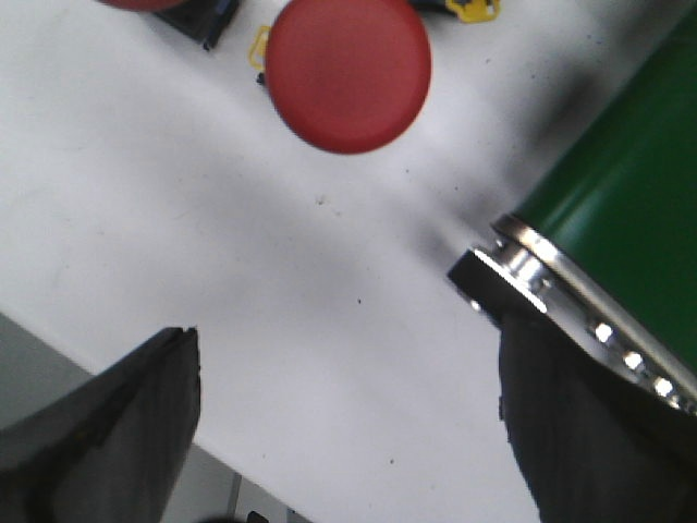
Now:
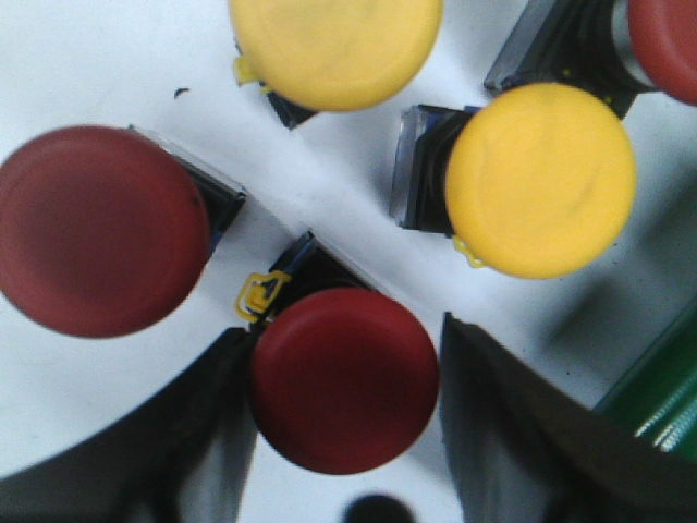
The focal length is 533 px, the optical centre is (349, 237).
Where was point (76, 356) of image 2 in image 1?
[102, 143]
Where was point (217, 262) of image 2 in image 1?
[227, 54]
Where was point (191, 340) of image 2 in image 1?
[206, 131]
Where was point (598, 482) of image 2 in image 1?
on the gripper
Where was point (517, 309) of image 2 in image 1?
[509, 108]
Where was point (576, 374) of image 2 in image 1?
hidden
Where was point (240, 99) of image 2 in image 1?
out of view
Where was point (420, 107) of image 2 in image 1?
out of view
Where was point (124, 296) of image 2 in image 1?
out of view
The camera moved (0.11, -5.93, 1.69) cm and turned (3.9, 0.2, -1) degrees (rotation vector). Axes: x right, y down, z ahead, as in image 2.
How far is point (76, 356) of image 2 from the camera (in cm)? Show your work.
In image 1: (102, 143)
Lens distortion: small
Corrected for the turn = (102, 143) rotated by (-3.9, -0.2, 1) degrees = (104, 176)
Disparity in y = 176 - 356 = -180 px
Pixels from centre = 176 - 237 = -61 px
Depth = (focal length * move down - pixels from centre * move ahead) / disparity = (533 * (-5.93) - (-61) * 1.69) / (-180) = (-3160.69 - (-103.09)) / (-180) = -3057.6 / (-180) = 17.0 cm
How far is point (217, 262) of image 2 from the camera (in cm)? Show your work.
In image 1: (227, 54)
Lens distortion: small
Corrected for the turn = (227, 54) rotated by (-3.9, -0.2, 1) degrees = (230, 92)
Disparity in y = 92 - 262 = -170 px
Pixels from centre = 92 - 237 = -145 px
Depth = (focal length * move down - pixels from centre * move ahead) / disparity = (533 * (-5.93) - (-145) * 1.69) / (-170) = (-3160.69 - (-245.05)) / (-170) = -2915.64 / (-170) = 17.2 cm
